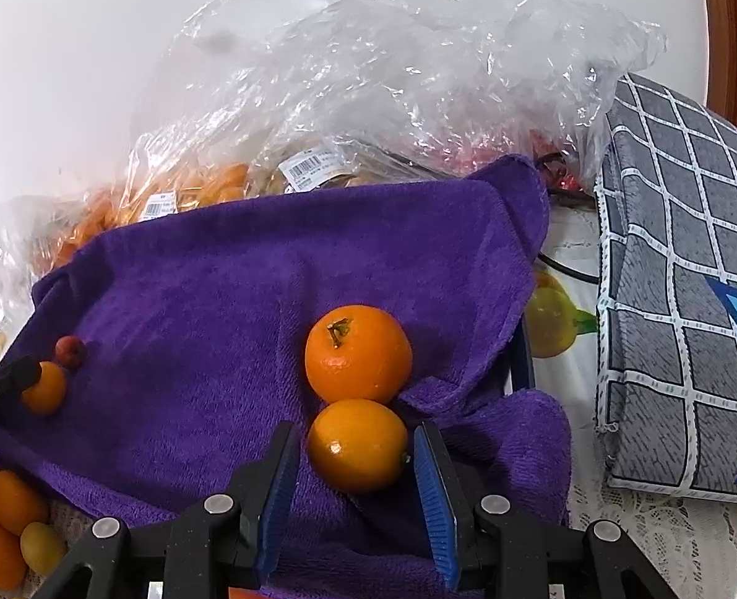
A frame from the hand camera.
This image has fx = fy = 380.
Is it the case that the mandarin located at column 359, row 353 is closer to the camera than the surface at column 359, row 276?
Answer:
yes
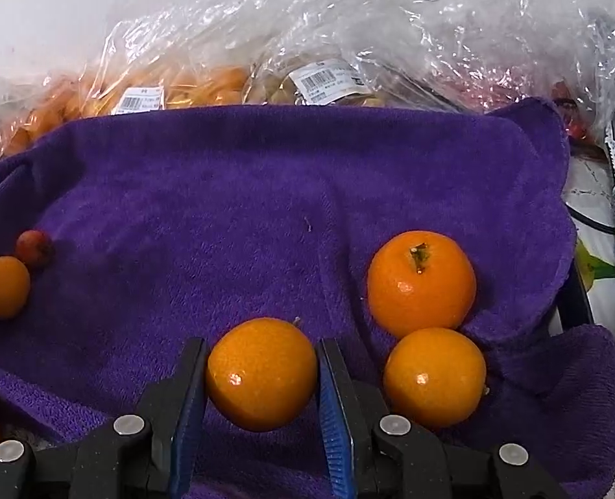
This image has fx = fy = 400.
Is it the case that the small oval fruit located at column 1, row 285 is closer to the camera than the tiny red fruit located at column 33, row 247?
Answer:
yes
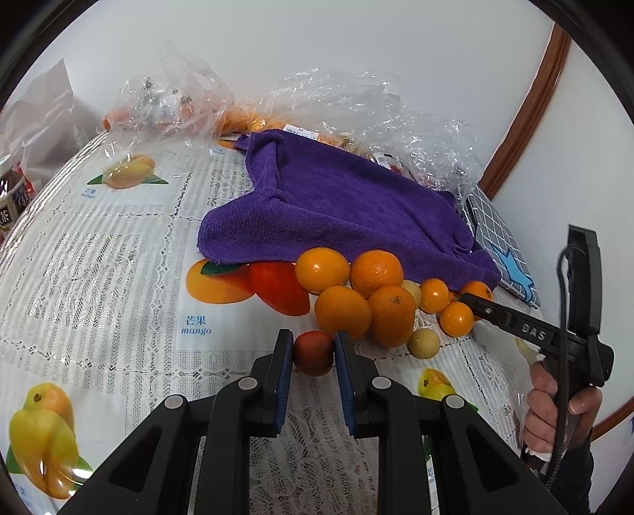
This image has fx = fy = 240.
Is it the case that the small dark red fruit located at column 313, row 353 is closer to the camera than the purple towel located at column 349, row 206?
Answer:
yes
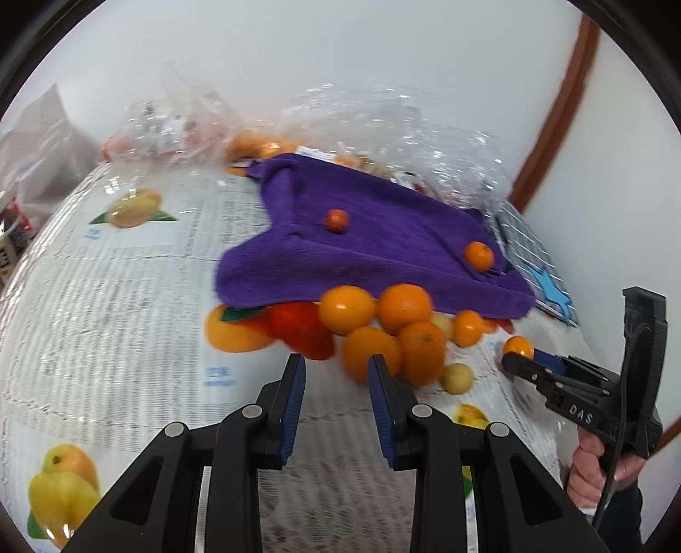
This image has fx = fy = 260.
Is it the case that the surface at column 323, row 83 is closer to the camera than the held orange located at column 518, row 347?
Answer:
no
